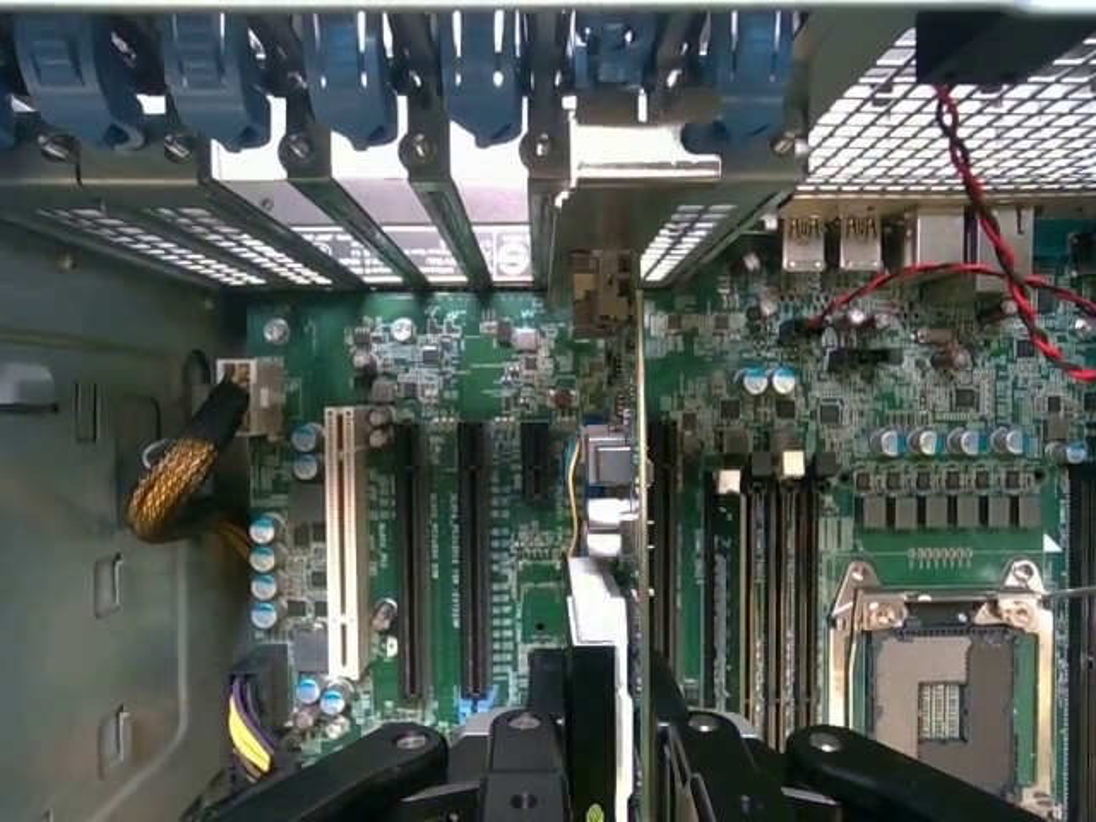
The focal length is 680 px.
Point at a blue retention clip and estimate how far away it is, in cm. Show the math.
Pixel: (345, 71)
Opposite edges: (309, 87), (388, 72)
Apparent span = √((388 - 309)² + (87 - 72)²) = 80 px
Physical span ≈ 1.2 cm
Distance from the camera = focal length · physical span / apparent span = 680 · 1.2 / 80 = 10.2 cm
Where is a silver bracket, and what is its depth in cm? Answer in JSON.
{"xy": [625, 163], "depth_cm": 11.2}
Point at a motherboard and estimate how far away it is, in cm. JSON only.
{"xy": [499, 343], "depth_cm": 22.3}
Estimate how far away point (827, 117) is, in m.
0.138
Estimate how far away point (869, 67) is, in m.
0.115
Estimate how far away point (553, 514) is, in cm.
22.4
